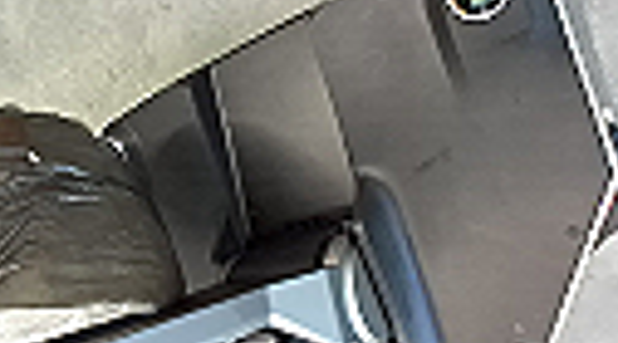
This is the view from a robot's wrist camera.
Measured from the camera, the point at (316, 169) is 54.2 cm away.
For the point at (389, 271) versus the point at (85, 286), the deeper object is the point at (389, 271).
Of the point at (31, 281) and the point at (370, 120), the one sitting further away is the point at (370, 120).
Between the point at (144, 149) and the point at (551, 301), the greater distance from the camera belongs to the point at (144, 149).
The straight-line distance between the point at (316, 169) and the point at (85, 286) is 28.5 cm.
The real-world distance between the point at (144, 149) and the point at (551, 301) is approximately 53.8 cm.
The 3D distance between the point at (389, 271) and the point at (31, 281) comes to 31.1 cm.
